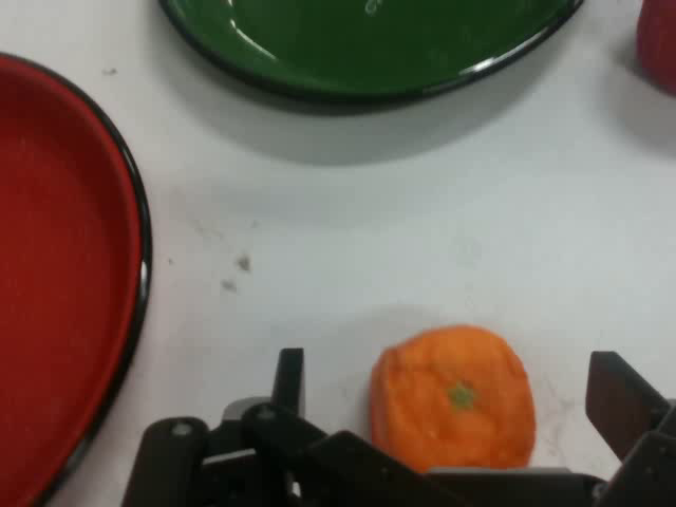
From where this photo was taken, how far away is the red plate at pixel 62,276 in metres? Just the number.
0.279
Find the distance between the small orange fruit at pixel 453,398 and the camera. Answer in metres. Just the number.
0.207
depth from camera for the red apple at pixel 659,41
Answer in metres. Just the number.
0.264
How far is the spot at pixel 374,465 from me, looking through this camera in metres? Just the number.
0.105
